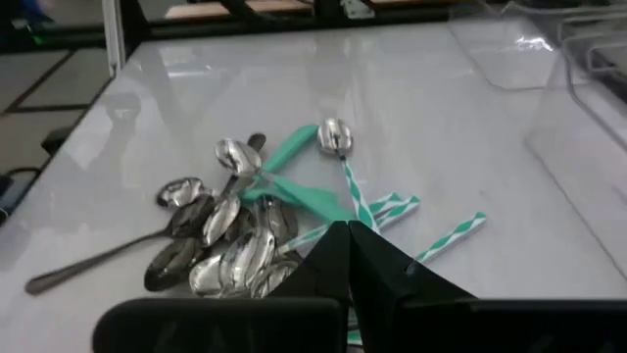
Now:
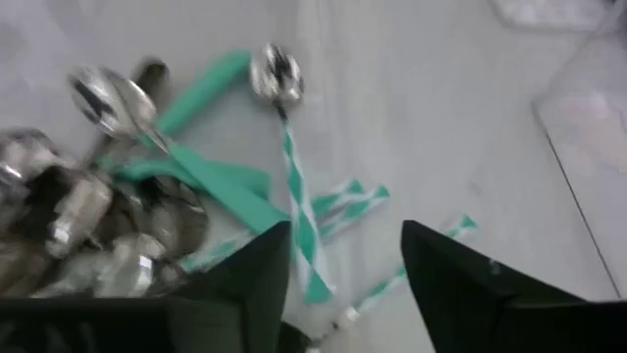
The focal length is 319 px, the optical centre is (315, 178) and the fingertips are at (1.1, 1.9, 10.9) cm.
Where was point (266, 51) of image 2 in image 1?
[328, 122]
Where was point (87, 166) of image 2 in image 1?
[222, 194]
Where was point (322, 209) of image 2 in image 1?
[375, 211]
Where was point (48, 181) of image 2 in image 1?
[200, 205]
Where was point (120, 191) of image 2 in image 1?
[243, 206]
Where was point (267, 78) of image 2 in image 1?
[330, 137]
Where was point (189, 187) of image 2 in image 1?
[285, 202]
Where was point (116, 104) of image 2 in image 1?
[242, 158]
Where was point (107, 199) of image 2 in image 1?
[236, 211]
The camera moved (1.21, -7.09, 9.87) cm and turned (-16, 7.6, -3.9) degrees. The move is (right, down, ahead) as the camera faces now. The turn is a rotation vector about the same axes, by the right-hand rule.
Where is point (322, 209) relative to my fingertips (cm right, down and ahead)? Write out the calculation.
Match in image 1: (375, 211)
Lens distortion: small
Without the rotation = (375, 211) rotated by (16, -7.6, 3.9) degrees = (333, 124)
Shift in y = 124 - 209 = -85 px
Pixels from centre = 124 - 178 = -54 px
Depth = (focal length * move down - pixels from centre * move ahead) / shift = (319 * (-7.09) - (-54) * 9.87) / (-85) = (-2261.71 - (-532.98)) / (-85) = -1728.73 / (-85) = 20.3 cm
Right of the camera = (x - centre x) * depth / focal length = (322 - 315) * 20.3 / 319 = 0.4 cm
Down from the camera = (y - centre y) * depth / focal length = (209 - 178) * 20.3 / 319 = 2.0 cm
Offset = (right, down, depth) - fingertips = (0.4, 2.0, 20.3) - (1.1, 1.9, 10.9) = (-0.7, 0.1, 9.4) cm
Between the fingers? no
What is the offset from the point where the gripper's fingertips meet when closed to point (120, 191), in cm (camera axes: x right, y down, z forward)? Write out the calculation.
Match in image 1: (243, 206)
Lens distortion: small
Without the rotation = (243, 206) rotated by (16, -7.6, 3.9) degrees = (196, 108)
Shift in y = 108 - 191 = -83 px
Pixels from centre = 108 - 178 = -70 px
Depth = (focal length * move down - pixels from centre * move ahead) / shift = (319 * (-7.09) - (-70) * 9.87) / (-83) = (-2261.71 - (-690.9)) / (-83) = -1570.81 / (-83) = 18.9 cm
Right of the camera = (x - centre x) * depth / focal length = (120 - 315) * 18.9 / 319 = -11.6 cm
Down from the camera = (y - centre y) * depth / focal length = (191 - 178) * 18.9 / 319 = 0.8 cm
Offset = (right, down, depth) - fingertips = (-11.6, 0.8, 18.9) - (1.1, 1.9, 10.9) = (-12.7, -1.1, 8.0) cm
Between the fingers? no
